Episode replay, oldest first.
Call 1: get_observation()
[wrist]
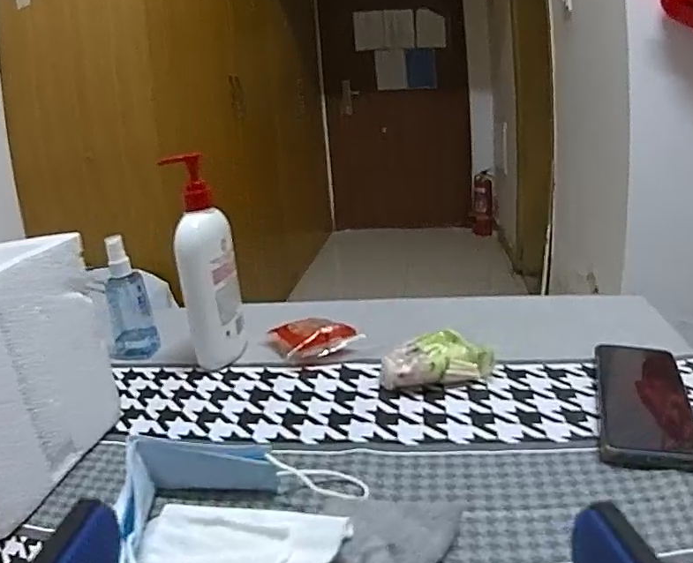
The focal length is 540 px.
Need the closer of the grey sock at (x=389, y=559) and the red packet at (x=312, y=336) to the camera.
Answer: grey sock
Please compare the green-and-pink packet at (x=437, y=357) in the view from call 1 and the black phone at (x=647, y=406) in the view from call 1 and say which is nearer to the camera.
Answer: black phone
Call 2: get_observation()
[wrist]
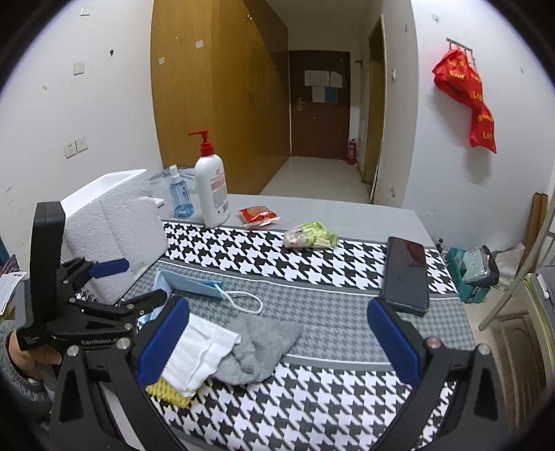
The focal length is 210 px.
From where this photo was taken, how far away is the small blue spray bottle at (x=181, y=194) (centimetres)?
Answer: 44.7
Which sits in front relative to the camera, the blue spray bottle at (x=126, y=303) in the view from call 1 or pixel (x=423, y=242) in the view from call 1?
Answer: blue spray bottle at (x=126, y=303) in the view from call 1
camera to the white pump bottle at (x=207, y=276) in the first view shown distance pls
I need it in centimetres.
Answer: 46.5
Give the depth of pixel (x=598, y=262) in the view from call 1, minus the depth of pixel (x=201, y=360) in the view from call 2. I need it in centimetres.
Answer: 135.4
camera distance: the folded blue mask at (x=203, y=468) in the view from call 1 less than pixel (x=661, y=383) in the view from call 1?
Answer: yep
